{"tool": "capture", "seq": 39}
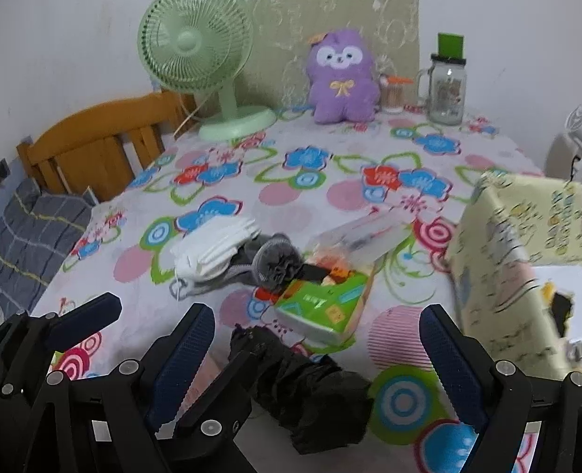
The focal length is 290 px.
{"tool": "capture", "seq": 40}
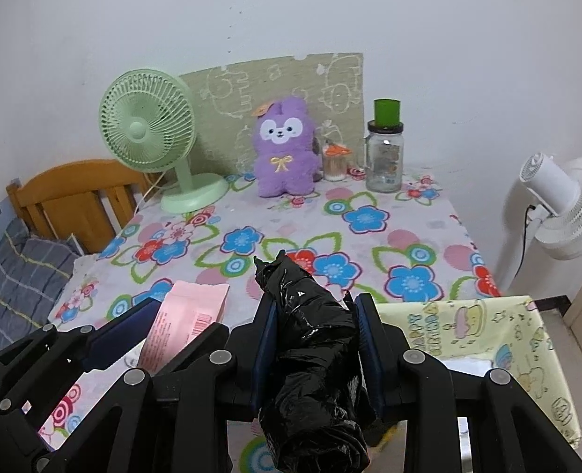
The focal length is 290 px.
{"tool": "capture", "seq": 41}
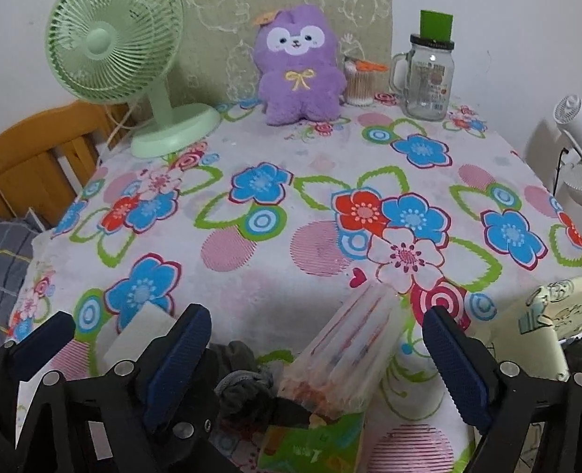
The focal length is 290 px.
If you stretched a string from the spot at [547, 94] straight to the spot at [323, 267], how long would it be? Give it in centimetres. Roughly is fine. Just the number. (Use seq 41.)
75
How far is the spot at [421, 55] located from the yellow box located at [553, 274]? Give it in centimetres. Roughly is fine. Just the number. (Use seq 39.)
55
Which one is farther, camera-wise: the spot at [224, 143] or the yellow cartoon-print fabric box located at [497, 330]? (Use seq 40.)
spot at [224, 143]
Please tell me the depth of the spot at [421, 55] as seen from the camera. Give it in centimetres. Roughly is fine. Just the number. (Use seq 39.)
51
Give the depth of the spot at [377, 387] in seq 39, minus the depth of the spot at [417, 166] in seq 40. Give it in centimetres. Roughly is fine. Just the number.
-49
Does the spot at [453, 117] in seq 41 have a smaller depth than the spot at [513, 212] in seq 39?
No.
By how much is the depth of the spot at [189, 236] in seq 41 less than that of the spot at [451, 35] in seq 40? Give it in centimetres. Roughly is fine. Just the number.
17
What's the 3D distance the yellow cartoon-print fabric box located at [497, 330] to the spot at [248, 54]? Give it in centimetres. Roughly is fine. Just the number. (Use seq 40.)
68
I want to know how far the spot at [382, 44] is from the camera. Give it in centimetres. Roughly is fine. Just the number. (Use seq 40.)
51
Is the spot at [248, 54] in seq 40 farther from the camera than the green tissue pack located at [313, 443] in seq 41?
Yes.
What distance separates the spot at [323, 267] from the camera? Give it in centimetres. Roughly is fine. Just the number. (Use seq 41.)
24
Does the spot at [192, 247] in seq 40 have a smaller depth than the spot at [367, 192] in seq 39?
No.
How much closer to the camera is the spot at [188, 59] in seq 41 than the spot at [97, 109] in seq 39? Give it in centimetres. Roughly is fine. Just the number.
20
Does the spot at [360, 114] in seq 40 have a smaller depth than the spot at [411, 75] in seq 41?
No.
